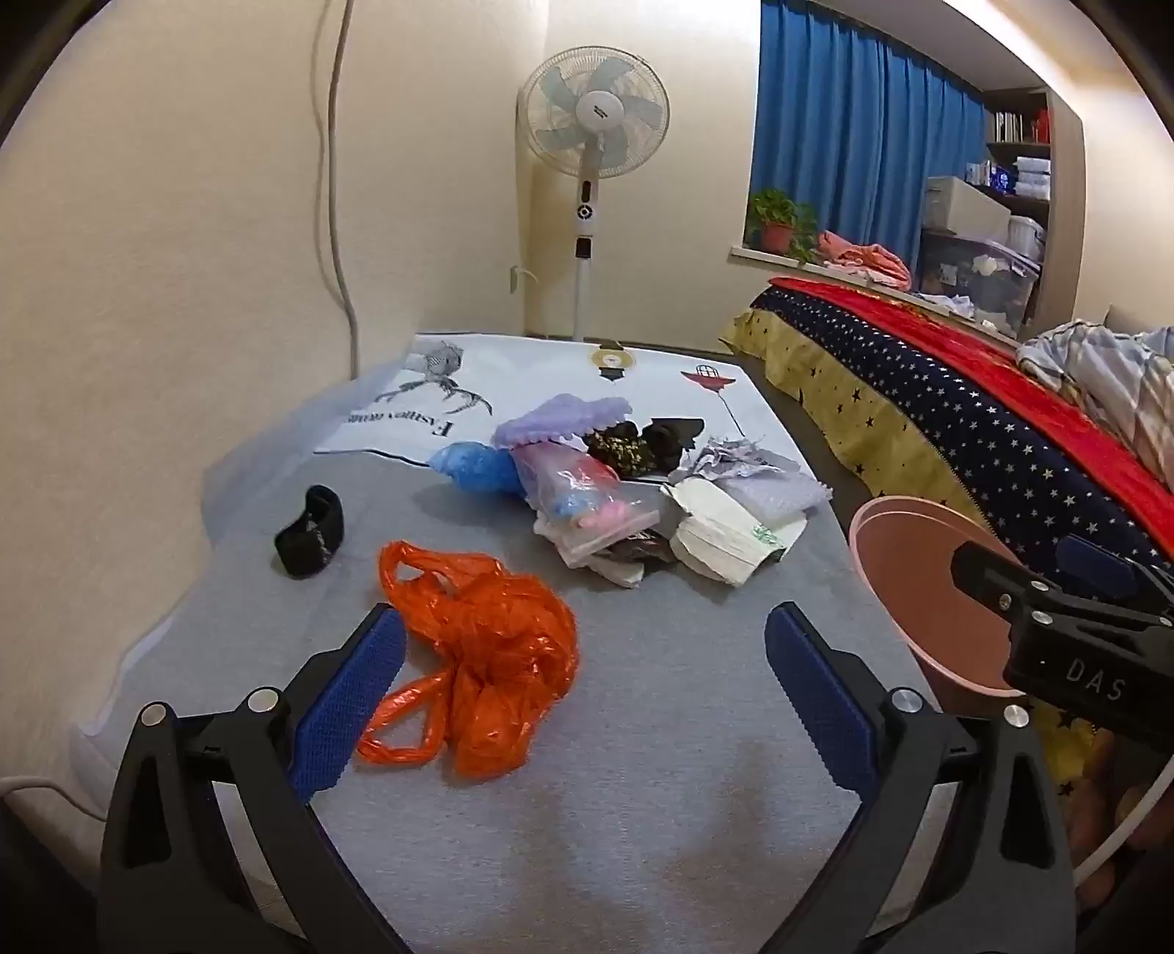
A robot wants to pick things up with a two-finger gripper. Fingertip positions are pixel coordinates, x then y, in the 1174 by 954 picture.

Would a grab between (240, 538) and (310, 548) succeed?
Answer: No

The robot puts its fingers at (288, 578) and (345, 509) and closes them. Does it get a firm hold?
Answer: Yes

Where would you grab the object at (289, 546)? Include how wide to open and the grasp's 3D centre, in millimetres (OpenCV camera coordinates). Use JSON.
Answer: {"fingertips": [[288, 582], [345, 505]], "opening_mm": 83, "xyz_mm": [-182, 41, 265]}

